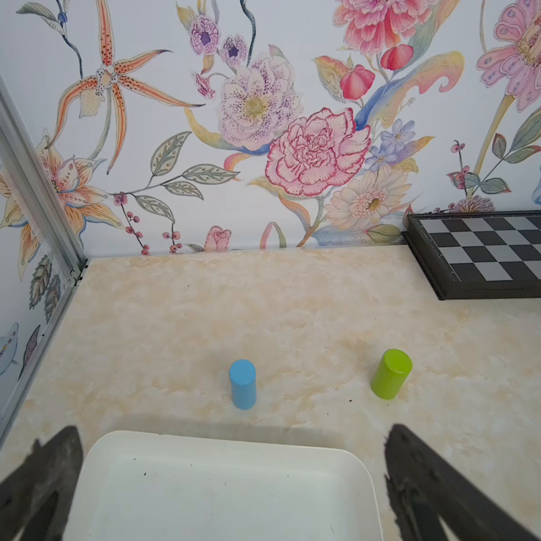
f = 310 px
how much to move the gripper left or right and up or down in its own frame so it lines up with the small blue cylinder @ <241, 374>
Right: 0.6 cm, down: 16.1 cm
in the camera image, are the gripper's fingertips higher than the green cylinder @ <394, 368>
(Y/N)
N
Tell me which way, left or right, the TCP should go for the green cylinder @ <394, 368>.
Right
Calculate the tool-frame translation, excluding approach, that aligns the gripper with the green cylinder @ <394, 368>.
Right: 17.1 cm, down: 15.2 cm
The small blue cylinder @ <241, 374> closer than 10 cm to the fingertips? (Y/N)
N
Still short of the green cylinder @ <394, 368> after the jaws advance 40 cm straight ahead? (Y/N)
N
